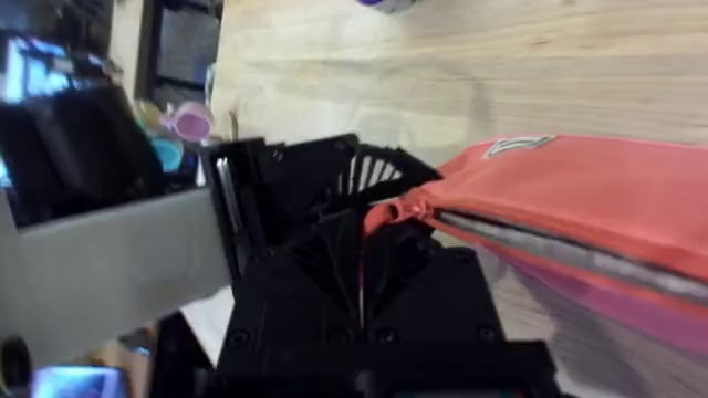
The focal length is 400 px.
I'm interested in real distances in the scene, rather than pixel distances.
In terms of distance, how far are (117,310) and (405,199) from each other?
0.476 feet

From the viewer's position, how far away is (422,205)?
8.29 inches

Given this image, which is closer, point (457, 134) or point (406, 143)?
point (457, 134)

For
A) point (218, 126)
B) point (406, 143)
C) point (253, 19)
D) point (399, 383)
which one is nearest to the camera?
point (399, 383)

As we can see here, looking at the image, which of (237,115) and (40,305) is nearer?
(40,305)

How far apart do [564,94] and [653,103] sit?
0.049 m

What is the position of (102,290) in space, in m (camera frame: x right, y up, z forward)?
(-0.112, -0.042, 0.177)

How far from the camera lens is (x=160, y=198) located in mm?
205

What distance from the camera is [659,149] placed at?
0.670ft

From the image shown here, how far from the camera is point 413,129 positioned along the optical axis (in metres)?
0.356

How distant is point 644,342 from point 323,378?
0.202m

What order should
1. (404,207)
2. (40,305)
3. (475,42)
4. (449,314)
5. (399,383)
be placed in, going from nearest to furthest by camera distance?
(399,383) < (449,314) < (40,305) < (404,207) < (475,42)

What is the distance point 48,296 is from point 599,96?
292 millimetres

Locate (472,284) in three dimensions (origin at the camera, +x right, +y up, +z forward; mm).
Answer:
(37, -30, 132)

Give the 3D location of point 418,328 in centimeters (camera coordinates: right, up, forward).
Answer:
(1.7, -3.9, 11.7)

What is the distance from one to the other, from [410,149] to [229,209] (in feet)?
0.607

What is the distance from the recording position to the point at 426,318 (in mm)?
121

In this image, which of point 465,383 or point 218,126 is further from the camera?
point 218,126

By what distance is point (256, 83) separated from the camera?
0.632m

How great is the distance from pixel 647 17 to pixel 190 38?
138.07 inches

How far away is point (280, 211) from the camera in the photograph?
23.2 centimetres

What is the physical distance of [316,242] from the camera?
0.528 ft

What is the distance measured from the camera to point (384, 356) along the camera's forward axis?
0.101 metres
